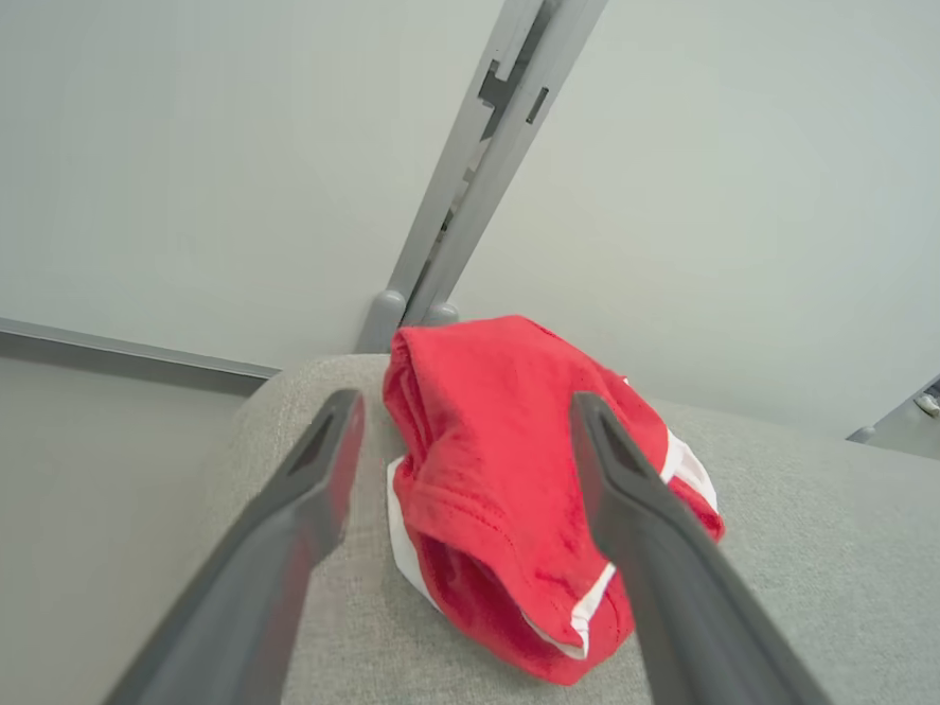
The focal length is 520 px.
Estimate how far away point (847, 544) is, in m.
0.362
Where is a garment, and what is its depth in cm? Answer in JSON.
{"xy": [500, 472], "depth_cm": 17.9}
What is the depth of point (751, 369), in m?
0.812
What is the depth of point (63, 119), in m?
0.432
